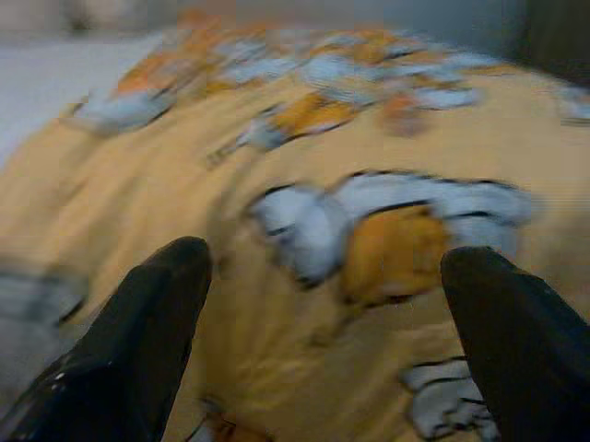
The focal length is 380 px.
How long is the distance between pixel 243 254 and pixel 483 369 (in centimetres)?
28.5

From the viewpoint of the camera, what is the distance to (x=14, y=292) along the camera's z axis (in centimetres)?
32.8

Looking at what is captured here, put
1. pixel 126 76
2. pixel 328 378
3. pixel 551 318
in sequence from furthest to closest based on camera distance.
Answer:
pixel 126 76 → pixel 328 378 → pixel 551 318

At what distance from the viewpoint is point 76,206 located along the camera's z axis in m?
0.343

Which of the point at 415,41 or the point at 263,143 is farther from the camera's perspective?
the point at 415,41

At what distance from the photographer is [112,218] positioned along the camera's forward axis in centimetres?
33.5

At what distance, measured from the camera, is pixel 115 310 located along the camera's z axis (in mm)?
66

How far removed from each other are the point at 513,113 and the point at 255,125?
0.334m

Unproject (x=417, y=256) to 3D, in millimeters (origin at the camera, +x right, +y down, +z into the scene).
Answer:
(119, 36, 371)

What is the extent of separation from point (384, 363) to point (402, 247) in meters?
0.151

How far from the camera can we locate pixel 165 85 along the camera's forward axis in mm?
522

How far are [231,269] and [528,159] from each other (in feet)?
1.117

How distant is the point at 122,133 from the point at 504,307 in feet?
1.386

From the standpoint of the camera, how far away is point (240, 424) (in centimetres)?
45.4

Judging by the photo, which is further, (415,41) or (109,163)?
(415,41)

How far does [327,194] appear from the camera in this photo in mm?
371

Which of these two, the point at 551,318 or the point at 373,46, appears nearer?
the point at 551,318

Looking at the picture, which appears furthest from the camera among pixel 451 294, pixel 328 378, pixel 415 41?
pixel 415 41

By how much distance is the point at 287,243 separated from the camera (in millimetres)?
355

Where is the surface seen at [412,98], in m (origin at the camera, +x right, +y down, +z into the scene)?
(0.157, -0.166, 0.507)

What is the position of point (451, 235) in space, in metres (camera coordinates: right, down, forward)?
(0.153, 0.014, 0.372)

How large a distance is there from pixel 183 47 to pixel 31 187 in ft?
1.993

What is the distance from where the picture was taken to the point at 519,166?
0.401 metres
